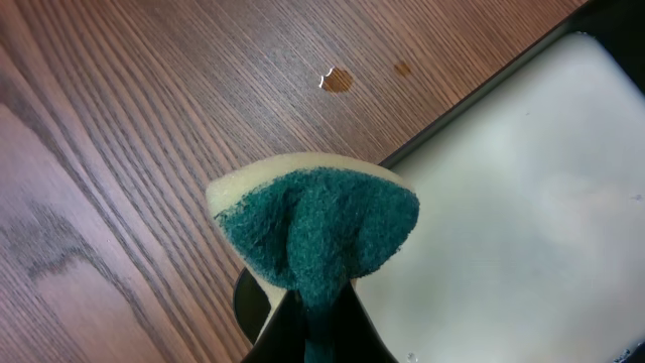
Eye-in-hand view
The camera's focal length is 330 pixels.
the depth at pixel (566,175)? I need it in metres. I'd say 0.197 metres.
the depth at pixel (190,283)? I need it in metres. I'd say 0.201 metres.
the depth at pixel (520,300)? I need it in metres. I'd say 0.195 metres.
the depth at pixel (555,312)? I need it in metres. I'd say 0.194 metres.
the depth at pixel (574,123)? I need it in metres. I'd say 0.198 metres.
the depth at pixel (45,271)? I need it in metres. I'd say 0.204 metres.
